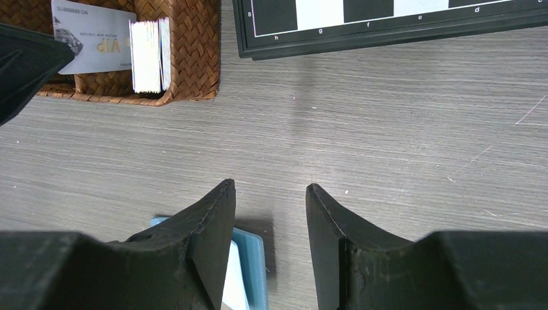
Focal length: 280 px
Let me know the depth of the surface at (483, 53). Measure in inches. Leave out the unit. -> 9.0
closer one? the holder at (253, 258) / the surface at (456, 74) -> surface at (456, 74)
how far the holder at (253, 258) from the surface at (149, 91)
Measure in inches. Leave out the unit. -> 7.5
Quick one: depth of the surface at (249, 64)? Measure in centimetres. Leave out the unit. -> 27.5
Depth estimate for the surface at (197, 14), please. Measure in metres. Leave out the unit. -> 0.236
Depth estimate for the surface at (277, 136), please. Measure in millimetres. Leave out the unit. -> 288
